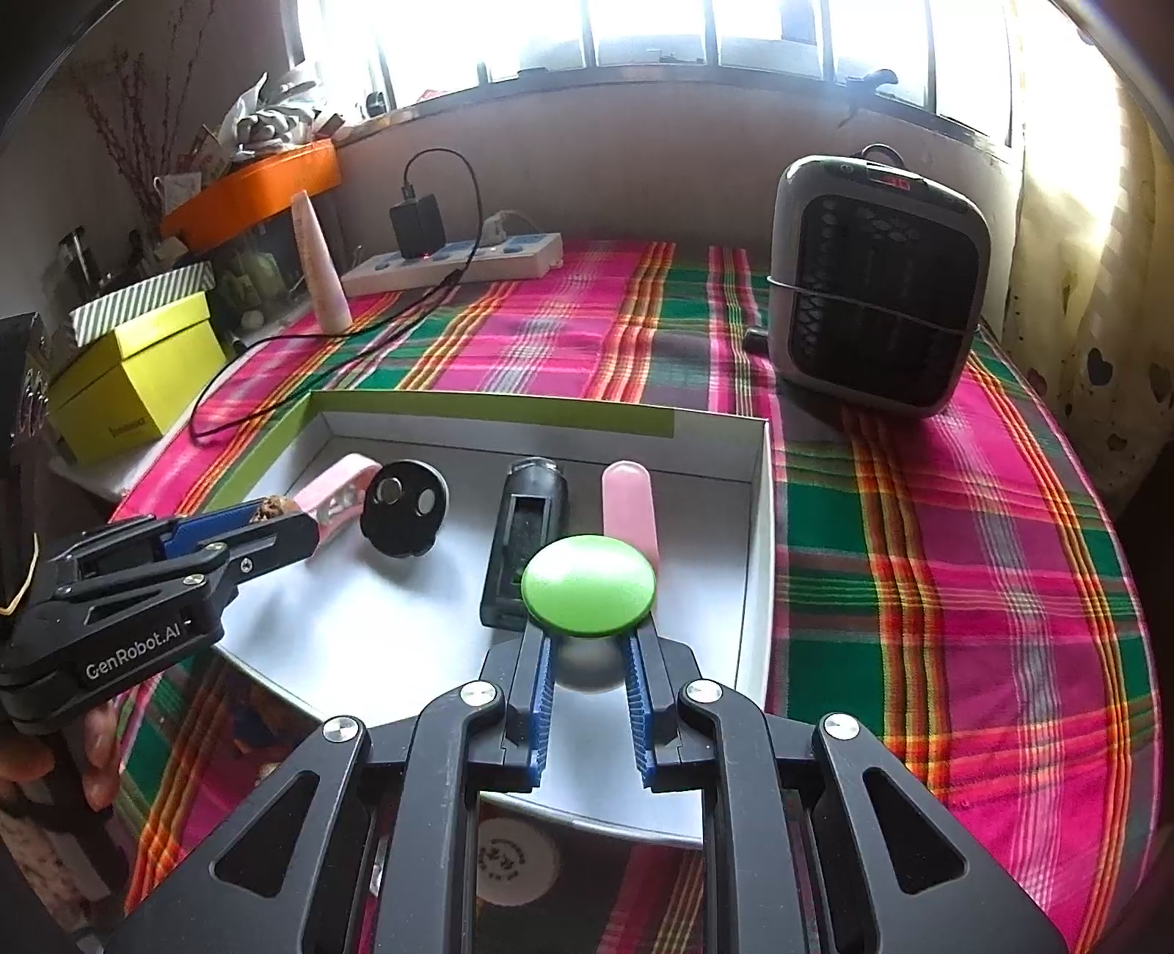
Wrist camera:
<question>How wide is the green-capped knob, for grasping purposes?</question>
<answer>33 mm.</answer>
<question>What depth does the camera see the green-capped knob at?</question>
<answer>109 mm.</answer>
